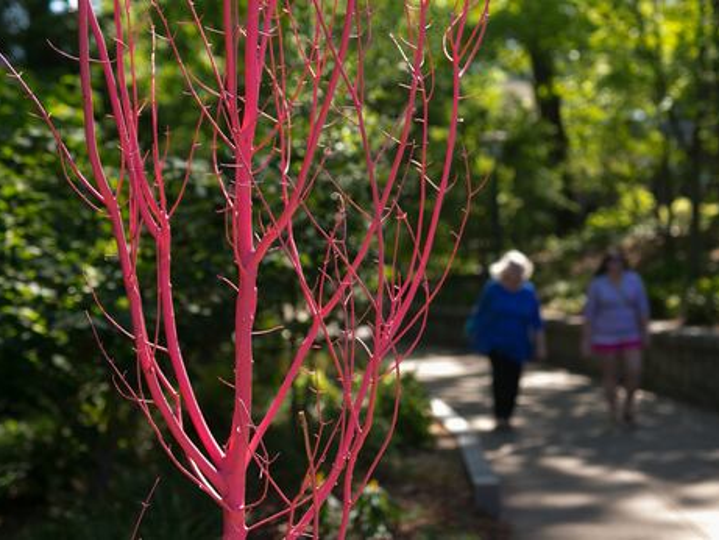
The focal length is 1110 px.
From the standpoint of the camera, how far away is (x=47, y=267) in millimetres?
6454

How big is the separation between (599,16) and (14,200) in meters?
14.2

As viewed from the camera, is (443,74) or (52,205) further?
(443,74)

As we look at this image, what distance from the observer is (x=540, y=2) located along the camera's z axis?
811 inches

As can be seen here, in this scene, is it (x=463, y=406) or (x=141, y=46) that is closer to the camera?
(x=463, y=406)

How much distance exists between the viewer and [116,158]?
747 cm

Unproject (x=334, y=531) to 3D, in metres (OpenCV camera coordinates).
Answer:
(-0.13, 1.36, 5.75)

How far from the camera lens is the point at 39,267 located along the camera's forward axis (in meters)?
6.54

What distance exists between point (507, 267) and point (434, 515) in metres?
3.45

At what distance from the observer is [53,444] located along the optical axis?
830cm

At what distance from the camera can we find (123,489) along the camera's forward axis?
20.9ft

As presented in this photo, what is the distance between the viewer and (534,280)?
23607 millimetres

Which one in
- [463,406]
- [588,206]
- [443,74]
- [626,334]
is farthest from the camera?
[588,206]

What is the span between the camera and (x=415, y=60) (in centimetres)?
220

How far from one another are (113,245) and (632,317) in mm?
5412

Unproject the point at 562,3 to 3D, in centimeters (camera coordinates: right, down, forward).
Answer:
(377, -494, 2061)

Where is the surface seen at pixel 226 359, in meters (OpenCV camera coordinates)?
(-0.98, 0.66, 8.20)

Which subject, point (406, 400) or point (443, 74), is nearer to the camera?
point (406, 400)

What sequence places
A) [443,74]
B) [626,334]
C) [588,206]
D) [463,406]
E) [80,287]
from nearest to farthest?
[80,287], [626,334], [463,406], [443,74], [588,206]

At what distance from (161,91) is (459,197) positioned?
699 cm

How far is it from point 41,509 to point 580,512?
391 centimetres

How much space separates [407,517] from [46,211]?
2.88 m

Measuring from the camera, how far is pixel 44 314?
640cm
